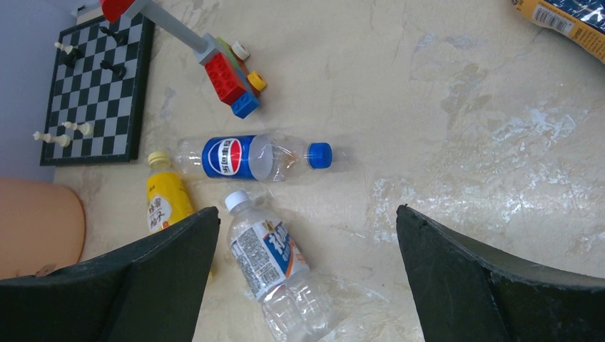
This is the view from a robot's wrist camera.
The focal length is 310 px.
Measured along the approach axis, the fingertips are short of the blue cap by 17.5cm.
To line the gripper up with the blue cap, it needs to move 1.6cm to the right.
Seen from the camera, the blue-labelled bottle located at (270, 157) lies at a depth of 36.3cm.
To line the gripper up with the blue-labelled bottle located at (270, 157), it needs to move 4.2cm to the left.
